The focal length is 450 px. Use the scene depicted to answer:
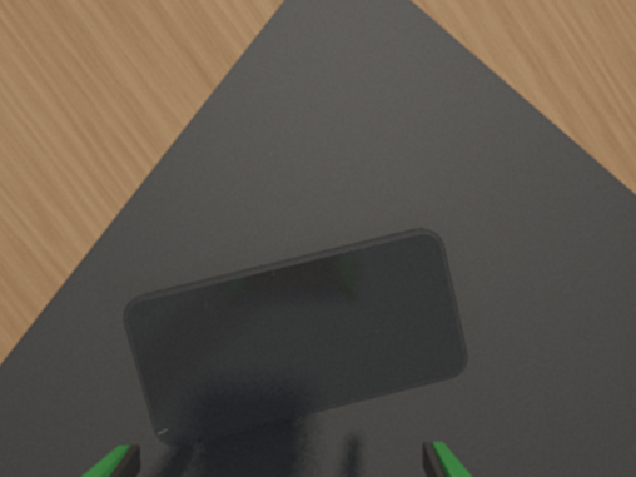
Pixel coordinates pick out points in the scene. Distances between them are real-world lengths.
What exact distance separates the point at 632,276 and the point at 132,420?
0.237 m

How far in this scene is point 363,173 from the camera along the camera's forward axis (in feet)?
0.653

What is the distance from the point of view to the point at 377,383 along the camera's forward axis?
0.200 m

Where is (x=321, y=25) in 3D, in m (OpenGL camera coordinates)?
(0.001, 0.091, -0.193)

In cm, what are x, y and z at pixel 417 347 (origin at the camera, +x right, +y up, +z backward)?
(4.4, -4.7, -19.9)

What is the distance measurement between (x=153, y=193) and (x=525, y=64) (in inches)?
6.77

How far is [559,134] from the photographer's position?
0.200m

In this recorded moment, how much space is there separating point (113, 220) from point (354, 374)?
0.124 metres

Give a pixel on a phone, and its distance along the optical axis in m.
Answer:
[296, 336], 0.196 m

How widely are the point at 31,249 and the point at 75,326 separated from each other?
3.8 centimetres

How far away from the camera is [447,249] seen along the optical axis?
204mm

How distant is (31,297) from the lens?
199 mm

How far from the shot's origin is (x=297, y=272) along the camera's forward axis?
19.4cm

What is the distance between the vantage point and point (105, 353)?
20.3 cm

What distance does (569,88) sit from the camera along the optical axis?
199 millimetres
